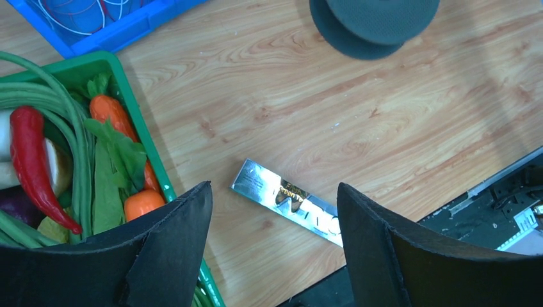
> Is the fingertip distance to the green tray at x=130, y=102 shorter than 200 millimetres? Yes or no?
No.
